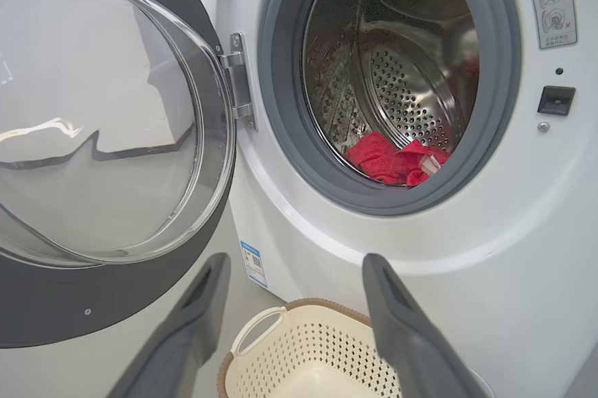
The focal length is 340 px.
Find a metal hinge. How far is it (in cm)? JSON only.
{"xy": [233, 60], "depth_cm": 47.1}
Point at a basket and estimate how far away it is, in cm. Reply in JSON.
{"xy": [308, 388], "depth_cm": 52.2}
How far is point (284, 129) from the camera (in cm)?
48.0
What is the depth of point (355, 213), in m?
0.458
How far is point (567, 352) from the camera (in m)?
0.307
